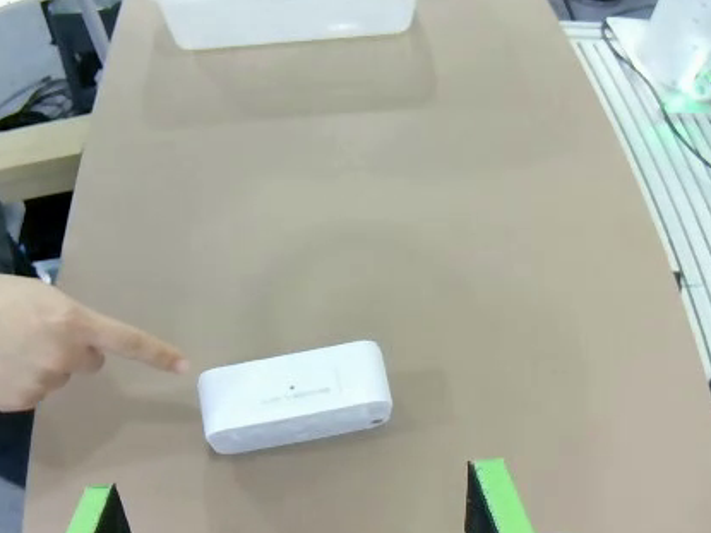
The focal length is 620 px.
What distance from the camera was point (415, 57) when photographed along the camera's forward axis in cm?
72.0

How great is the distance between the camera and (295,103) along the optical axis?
677 millimetres

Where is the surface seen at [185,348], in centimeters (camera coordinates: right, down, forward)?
(-14.4, 6.9, 51.4)

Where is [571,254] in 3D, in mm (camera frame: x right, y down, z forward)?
(205, -14, 569)

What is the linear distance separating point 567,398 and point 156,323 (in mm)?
360

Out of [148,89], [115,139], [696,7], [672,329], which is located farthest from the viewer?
[696,7]

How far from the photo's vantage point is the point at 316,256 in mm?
566

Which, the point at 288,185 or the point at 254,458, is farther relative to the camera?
the point at 288,185

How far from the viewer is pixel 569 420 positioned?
0.482m

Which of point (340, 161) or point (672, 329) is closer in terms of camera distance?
point (672, 329)

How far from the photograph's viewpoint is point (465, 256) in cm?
56.8

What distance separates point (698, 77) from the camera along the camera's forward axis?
853mm

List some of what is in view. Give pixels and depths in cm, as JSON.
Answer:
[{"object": "clock", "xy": [297, 395], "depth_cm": 41.8}]

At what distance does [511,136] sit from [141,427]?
0.471 meters

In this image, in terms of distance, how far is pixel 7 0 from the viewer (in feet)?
2.785

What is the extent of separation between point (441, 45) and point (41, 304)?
57.4cm

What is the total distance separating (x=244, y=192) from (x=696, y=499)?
502 mm

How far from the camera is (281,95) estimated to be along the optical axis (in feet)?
2.243
